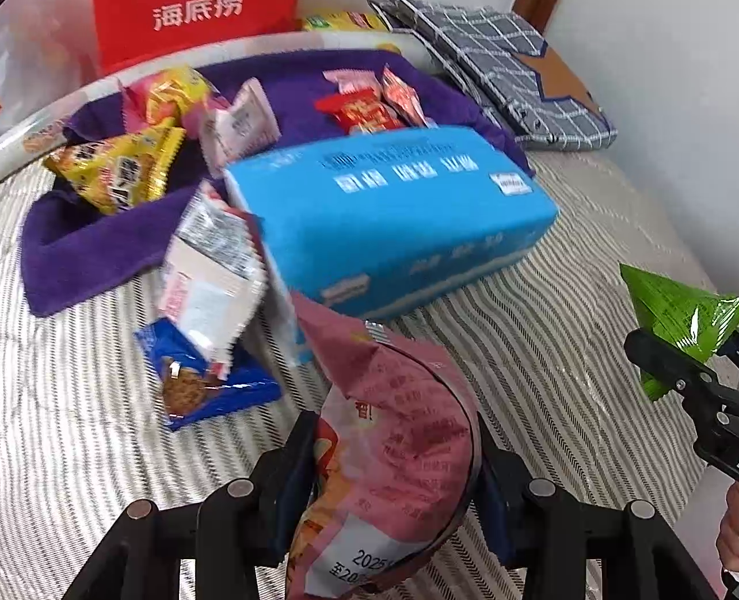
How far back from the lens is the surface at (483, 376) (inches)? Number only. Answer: 7
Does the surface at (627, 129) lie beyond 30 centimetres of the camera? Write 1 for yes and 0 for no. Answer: 1
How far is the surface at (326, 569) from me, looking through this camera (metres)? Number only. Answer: 0.06
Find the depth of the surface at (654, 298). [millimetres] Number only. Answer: 141
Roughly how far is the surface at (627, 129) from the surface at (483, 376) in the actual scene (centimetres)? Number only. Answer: 57
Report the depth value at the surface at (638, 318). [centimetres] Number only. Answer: 15
